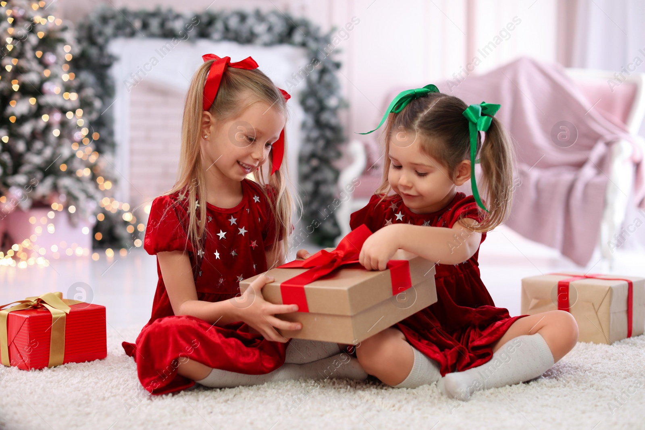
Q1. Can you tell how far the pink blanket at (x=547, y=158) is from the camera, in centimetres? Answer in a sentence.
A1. The pink blanket at (x=547, y=158) lies at roughly 312.1 centimetres from the camera.

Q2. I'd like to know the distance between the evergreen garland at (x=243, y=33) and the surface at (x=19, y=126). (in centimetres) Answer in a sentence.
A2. The distance separating the evergreen garland at (x=243, y=33) and the surface at (x=19, y=126) is roughly 117.8 centimetres.

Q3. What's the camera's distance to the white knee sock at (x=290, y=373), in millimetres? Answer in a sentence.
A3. The white knee sock at (x=290, y=373) is at a depth of 1488 millimetres.

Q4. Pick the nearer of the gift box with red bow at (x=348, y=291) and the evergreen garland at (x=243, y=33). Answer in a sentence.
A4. Comparing the gift box with red bow at (x=348, y=291) with the evergreen garland at (x=243, y=33), the nearer to the camera is the gift box with red bow.

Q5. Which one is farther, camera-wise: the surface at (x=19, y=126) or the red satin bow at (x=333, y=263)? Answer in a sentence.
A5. Comparing how far the surface at (x=19, y=126) and the red satin bow at (x=333, y=263) are from the camera, the farther is the surface at (x=19, y=126).

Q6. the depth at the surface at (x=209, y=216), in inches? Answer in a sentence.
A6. From the lens, the surface at (x=209, y=216) is about 60.7 inches away.

